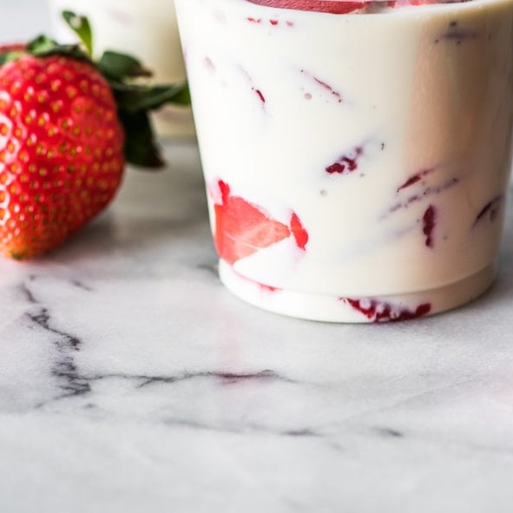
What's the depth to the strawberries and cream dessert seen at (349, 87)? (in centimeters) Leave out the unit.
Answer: 43.5
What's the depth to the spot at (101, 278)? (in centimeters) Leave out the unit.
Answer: 48.0
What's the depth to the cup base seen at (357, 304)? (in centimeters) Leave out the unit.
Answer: 45.5
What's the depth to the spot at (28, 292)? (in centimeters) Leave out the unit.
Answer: 47.3
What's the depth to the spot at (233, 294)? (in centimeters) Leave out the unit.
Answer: 47.1
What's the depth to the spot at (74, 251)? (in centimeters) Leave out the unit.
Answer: 49.3
